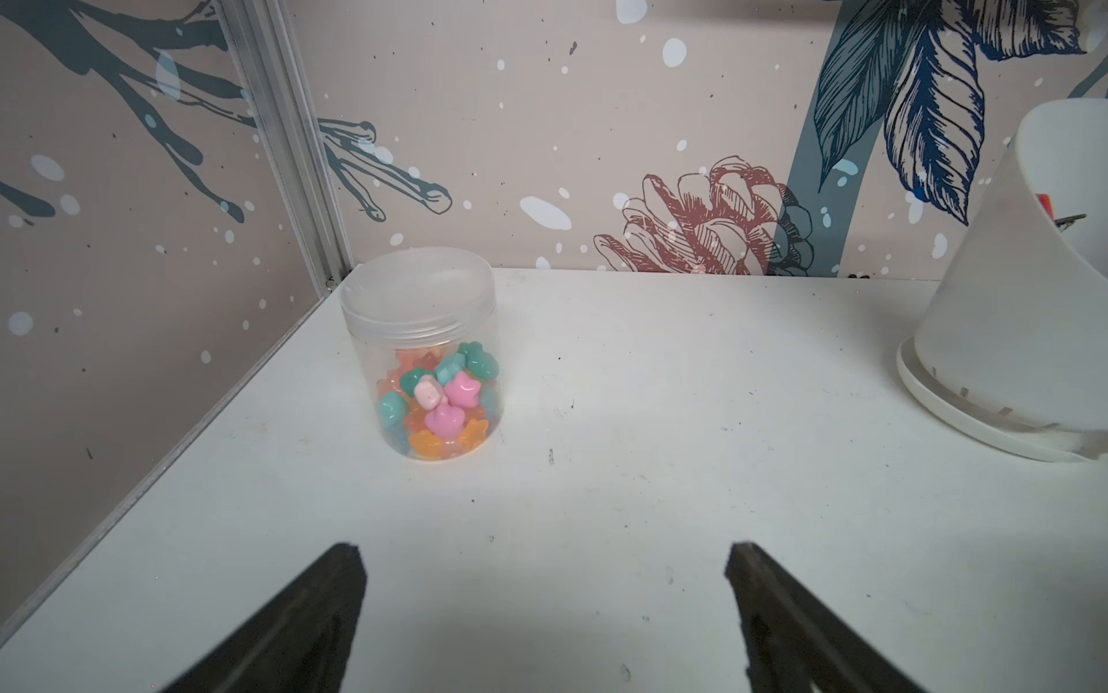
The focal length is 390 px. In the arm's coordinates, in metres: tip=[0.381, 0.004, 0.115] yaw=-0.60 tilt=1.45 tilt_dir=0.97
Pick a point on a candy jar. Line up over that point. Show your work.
Candy jar: at (431, 360)
Where the gripper would land: below the picture
Error right in the picture ≈ -0.062 m
Error up in the picture ≈ 0.115 m
Picture right, in the arm's axes = (cos(yaw), sin(yaw)) = (cos(-0.60), sin(-0.60)) = (0.825, -0.565)
Picture up, in the arm's axes = (-sin(yaw), cos(yaw)) = (0.565, 0.825)
Move = error right × picture right + error up × picture up = -0.062 × (0.825, -0.565) + 0.115 × (0.565, 0.825) = (0.014, 0.130) m
Goal = tip + move = (0.381, 0.004) + (0.014, 0.130) = (0.395, 0.134) m
Distance to move = √(0.014² + 0.130²) = 0.131 m
Lined up already (within 0.02 m)? 0.131 ≥ 0.02, so no
